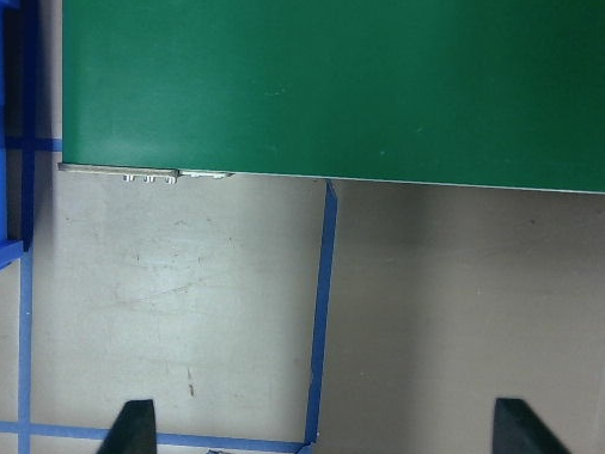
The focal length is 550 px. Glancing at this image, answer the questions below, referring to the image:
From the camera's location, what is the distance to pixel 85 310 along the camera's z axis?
17.55 inches

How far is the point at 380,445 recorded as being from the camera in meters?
0.471

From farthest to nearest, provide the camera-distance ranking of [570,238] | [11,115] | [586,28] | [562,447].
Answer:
[570,238] → [11,115] → [586,28] → [562,447]

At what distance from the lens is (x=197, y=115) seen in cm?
35.6

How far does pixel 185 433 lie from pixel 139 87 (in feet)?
0.935

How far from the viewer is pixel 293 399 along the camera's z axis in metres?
0.462

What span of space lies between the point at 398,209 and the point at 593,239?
158 mm

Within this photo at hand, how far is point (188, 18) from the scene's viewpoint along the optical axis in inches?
13.66

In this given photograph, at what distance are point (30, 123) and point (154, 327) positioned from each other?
0.615ft

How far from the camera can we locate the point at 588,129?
1.199 ft

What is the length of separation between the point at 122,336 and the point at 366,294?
0.201m

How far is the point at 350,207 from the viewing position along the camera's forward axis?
0.438 metres

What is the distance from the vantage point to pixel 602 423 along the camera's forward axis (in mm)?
473

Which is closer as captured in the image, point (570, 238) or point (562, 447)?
point (562, 447)

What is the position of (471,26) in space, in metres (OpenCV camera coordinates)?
(0.108, -0.128, 0.354)

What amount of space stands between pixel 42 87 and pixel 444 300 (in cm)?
35.6

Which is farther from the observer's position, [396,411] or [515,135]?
[396,411]

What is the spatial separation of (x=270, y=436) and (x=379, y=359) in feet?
0.368

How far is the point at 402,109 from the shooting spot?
0.360 meters

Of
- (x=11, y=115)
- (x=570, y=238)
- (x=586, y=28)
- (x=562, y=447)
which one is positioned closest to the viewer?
(x=562, y=447)

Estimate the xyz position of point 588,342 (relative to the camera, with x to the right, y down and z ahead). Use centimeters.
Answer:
(23.3, 9.4, 46.2)

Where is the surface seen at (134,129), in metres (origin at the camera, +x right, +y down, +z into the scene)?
(-0.109, -0.063, 0.356)

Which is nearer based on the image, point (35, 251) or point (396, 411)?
point (35, 251)
